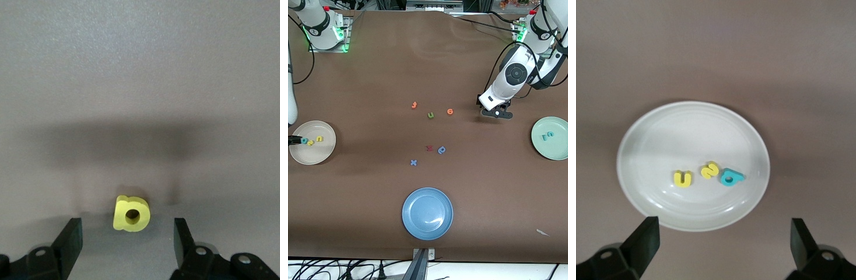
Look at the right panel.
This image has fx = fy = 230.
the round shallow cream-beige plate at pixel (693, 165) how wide Best guess: 0.198 m.
